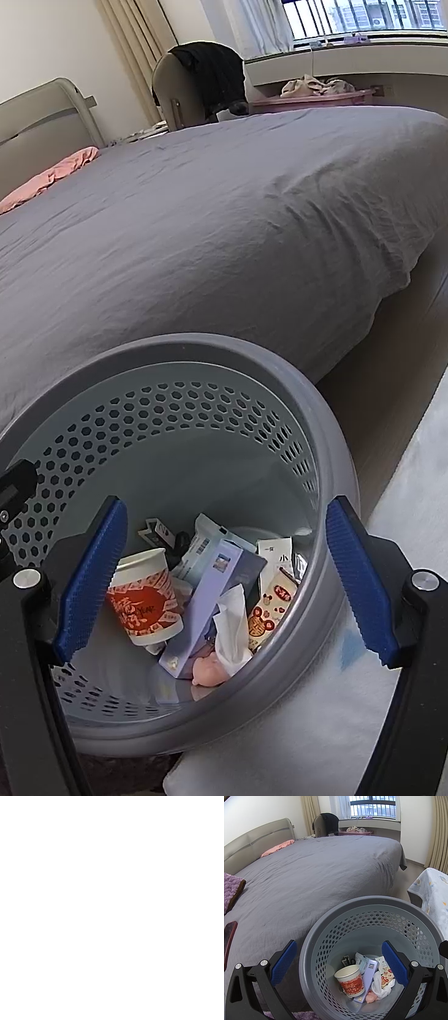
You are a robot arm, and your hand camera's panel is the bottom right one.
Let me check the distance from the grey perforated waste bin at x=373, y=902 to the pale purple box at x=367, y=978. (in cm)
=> 23
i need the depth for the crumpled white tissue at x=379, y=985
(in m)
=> 0.24
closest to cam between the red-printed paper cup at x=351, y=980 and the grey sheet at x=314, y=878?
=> red-printed paper cup
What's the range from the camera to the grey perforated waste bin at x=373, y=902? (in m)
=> 0.23
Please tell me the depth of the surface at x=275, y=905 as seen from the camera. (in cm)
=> 23
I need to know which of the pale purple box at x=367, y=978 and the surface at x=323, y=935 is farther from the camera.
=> pale purple box at x=367, y=978
